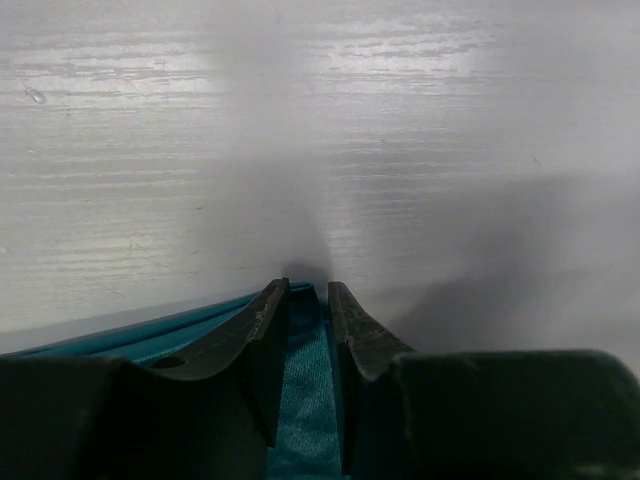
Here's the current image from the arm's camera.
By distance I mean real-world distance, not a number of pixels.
spatial distance the spot at (413, 145) to the spot at (429, 128) ... 0.8 cm
distance from camera to the spot at (558, 134) ... 14.6 cm
the spot at (315, 367) camera depth ... 16.6 cm
true distance the spot at (558, 134) to the spot at (184, 27) ... 13.5 cm
camera-to-spot at (404, 238) distance ... 15.4 cm
the spot at (413, 145) compared to the spot at (184, 27), nearer ... The spot at (184, 27)
depth reading for the spot at (429, 128) ... 13.8 cm
